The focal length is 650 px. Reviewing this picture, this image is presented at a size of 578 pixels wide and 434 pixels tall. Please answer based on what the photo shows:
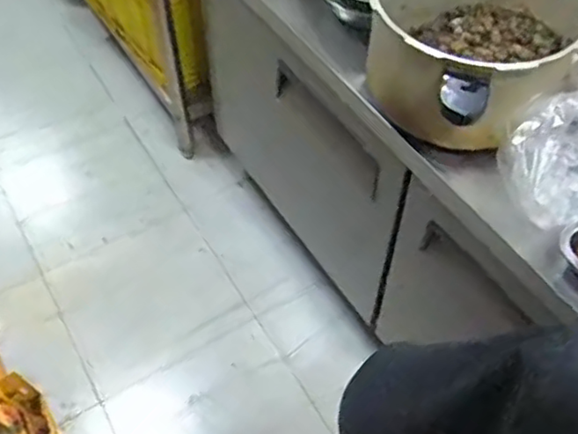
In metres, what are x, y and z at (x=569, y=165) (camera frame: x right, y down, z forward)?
(0.352, -0.064, 0.792)

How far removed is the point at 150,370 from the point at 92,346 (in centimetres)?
14.3

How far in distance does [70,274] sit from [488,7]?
1140mm

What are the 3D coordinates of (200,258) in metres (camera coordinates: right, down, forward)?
(-0.217, 0.101, 1.615)

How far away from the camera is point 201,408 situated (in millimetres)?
1468

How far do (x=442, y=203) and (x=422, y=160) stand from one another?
71mm

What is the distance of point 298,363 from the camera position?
1483 millimetres

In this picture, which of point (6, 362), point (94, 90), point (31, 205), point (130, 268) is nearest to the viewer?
point (6, 362)

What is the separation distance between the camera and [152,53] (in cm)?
160.4

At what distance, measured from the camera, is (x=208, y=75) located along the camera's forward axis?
1499 mm

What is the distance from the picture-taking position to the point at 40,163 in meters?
1.847

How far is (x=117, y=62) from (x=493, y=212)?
155.3 cm

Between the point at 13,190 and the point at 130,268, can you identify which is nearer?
the point at 130,268

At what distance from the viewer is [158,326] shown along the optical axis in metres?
1.535

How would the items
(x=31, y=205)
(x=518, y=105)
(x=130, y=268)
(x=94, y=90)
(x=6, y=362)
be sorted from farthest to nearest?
(x=94, y=90), (x=31, y=205), (x=130, y=268), (x=6, y=362), (x=518, y=105)

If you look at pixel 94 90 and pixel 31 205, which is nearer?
pixel 31 205

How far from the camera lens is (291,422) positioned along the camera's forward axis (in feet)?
4.753

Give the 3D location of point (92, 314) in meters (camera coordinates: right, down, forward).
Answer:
(-0.450, 0.224, 1.537)

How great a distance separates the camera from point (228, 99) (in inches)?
56.86

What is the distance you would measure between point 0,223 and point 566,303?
4.568ft

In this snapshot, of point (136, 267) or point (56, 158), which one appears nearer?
point (136, 267)

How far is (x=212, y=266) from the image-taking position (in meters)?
1.596

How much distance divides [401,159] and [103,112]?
123.8 centimetres
